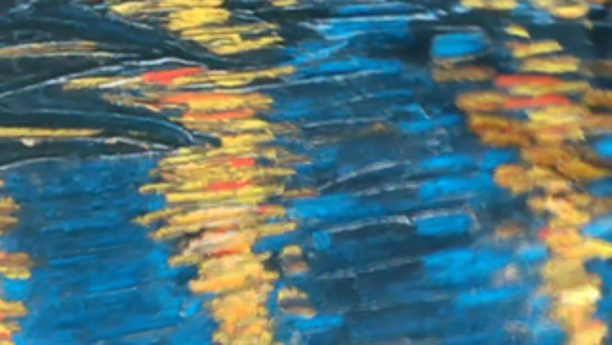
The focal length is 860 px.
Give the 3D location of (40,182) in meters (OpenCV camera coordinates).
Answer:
(-0.109, 0.004, 0.369)

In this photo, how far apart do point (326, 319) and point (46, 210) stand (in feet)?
0.411

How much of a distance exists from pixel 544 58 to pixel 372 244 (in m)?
0.106

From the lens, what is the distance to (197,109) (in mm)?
364

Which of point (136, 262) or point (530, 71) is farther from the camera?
point (136, 262)

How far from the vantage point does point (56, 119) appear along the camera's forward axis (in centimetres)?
36.8

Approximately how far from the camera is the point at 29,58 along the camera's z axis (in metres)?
0.367

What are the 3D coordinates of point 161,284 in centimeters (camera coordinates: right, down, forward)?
(-6.1, 4.8, 37.2)

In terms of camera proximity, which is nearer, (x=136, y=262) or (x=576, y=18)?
(x=576, y=18)

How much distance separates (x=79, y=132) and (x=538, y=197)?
19.4 cm

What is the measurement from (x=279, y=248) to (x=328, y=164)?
42mm

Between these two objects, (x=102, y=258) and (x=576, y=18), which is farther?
(x=102, y=258)

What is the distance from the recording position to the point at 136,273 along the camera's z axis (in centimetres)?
37.2

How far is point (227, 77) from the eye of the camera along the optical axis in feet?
1.186

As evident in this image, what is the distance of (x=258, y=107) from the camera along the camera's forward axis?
0.362 metres

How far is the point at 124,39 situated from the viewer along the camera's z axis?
0.363 metres

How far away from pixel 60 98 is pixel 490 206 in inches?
7.27

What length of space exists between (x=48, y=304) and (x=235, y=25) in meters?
0.141

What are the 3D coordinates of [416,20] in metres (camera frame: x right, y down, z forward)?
(0.045, -0.063, 0.352)

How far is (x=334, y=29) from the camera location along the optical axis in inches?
13.99

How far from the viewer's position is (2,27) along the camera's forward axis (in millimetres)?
366
